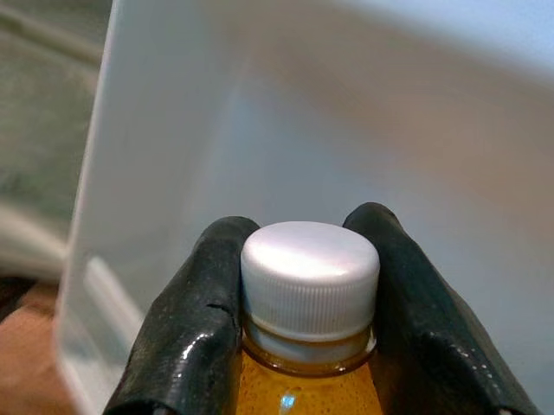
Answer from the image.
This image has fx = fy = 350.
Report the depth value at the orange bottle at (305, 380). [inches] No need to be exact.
3 inches, roughly.
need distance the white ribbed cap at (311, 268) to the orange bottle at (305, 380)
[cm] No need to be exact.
Best guess: 2 centimetres.
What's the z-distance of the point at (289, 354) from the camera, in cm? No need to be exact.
Looks like 7 centimetres.
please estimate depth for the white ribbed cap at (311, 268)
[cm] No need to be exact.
Approximately 6 centimetres.
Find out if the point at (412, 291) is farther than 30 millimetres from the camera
yes
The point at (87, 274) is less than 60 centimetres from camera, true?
yes
